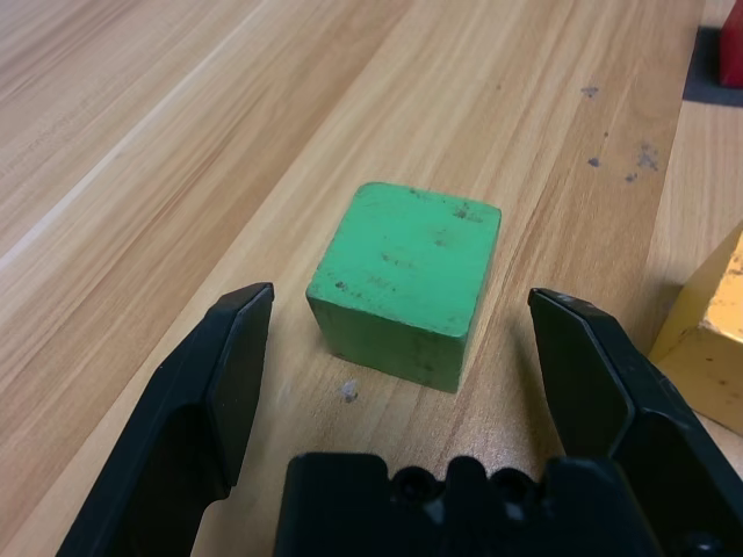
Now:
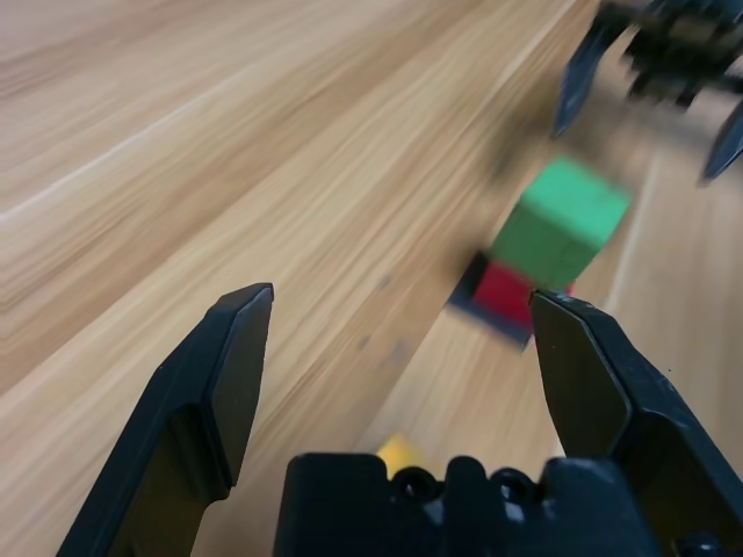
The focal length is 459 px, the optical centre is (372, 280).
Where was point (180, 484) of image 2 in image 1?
on the gripper
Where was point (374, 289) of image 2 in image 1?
[580, 100]
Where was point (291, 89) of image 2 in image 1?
out of view
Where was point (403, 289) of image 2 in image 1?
[618, 92]
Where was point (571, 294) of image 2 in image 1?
out of view
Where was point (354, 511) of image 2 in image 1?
on the gripper
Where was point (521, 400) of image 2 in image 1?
out of view
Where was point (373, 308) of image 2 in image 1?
[588, 120]
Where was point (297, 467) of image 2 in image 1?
on the gripper
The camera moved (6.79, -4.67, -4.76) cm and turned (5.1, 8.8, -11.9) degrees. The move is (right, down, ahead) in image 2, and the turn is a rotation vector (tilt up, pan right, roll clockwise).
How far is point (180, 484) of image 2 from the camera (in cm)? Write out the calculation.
Match in image 1: it moves with the camera, so can't triangulate
Depth ~ 7.5 cm
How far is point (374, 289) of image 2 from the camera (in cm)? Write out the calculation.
Match in image 1: (580, 100)
Lens distortion: small
With the camera's turn undone = (580, 100) rotated by (-5.1, -8.8, 11.9) degrees = (522, 190)
Parallax in x = 522 - 374 = 148 px
Pixels from centre = 522 - 372 = 150 px
Depth = (focal length * move right - pixels from centre * move ahead) / parallax = (459 * 6.79 - 150 * (-4.76)) / 148 = (3116.61 - (-714)) / 148 = 3830.61 / 148 = 25.9 cm
